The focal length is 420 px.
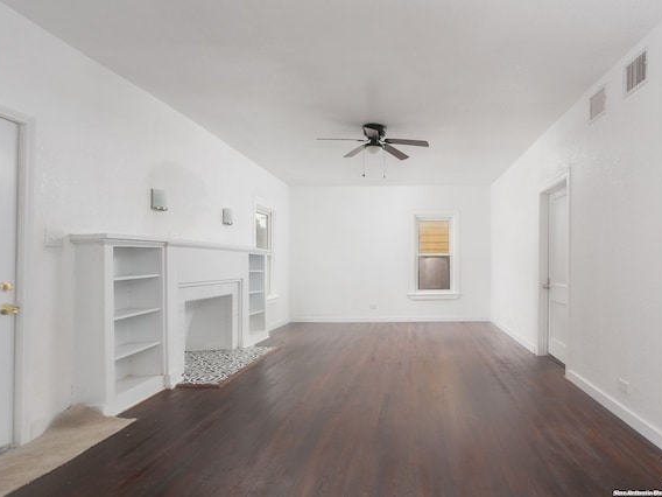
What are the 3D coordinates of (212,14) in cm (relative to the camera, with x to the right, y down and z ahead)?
(-74, -147, 263)

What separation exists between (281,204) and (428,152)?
3287 millimetres

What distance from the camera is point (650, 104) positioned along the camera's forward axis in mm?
2750

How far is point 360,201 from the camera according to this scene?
8549mm

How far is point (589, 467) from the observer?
2318 millimetres

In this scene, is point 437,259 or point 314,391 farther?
point 437,259

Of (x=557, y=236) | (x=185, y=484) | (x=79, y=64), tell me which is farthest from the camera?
(x=557, y=236)

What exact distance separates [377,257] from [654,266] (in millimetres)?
5939

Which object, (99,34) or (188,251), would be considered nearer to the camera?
(99,34)

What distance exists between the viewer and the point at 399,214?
8.50 metres

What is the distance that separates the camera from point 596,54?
9.92ft

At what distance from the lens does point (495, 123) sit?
4.61 m

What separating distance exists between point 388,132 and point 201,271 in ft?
8.77

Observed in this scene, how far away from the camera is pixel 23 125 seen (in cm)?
277

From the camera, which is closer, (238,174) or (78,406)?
(78,406)

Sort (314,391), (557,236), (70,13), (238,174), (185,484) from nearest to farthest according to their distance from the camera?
(185,484)
(70,13)
(314,391)
(557,236)
(238,174)

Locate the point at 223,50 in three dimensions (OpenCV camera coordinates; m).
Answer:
(-0.79, -1.46, 3.08)

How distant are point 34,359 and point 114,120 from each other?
6.41 feet

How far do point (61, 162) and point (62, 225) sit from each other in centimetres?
45

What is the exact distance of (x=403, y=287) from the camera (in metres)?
8.41

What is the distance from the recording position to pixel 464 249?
8.35 metres

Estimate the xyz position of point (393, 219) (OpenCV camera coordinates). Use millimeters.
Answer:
(1284, -586, 8493)

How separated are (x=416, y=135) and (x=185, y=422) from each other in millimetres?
3960
